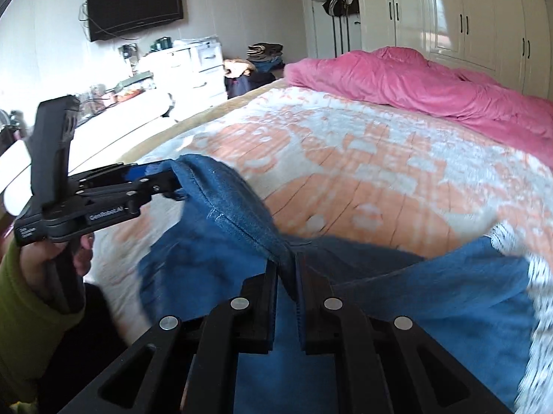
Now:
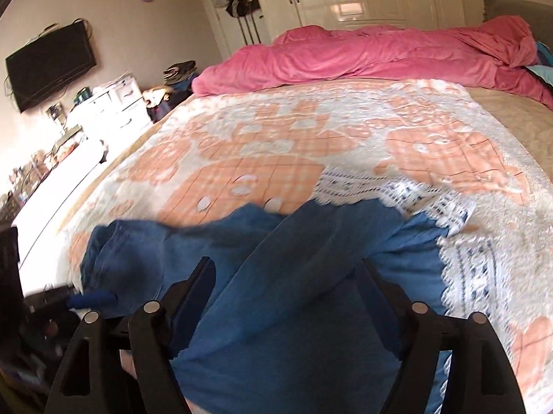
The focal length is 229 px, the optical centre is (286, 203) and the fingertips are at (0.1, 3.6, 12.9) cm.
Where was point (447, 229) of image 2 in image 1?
[537, 323]
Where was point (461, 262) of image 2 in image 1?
[539, 356]
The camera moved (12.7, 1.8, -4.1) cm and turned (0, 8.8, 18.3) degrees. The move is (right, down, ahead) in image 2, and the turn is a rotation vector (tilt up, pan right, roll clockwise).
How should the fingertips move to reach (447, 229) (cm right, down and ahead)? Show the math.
Same point in image 1: (537, 323)
Lens distortion: too large to triangulate
Depth: about 17.6 cm
Right of the camera: about 15.3 cm
Down from the camera: about 2.5 cm
Offset = (right, down, depth) - fingertips = (15.3, 2.5, 17.6) - (0.1, 3.6, 12.9) = (15.2, -1.1, 4.7) cm
If I closed now, would that point be between the fingertips? no
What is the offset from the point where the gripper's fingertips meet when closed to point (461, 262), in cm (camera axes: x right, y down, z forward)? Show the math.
Same point in image 1: (539, 356)
Lens distortion: too large to triangulate
Depth: about 14.7 cm
Right of the camera: about 14.9 cm
Down from the camera: about 5.0 cm
Offset = (right, down, depth) - fingertips = (14.9, 5.0, 14.7) - (0.1, 3.6, 12.9) = (14.8, 1.4, 1.8) cm
If I closed now, would that point be between the fingertips? no
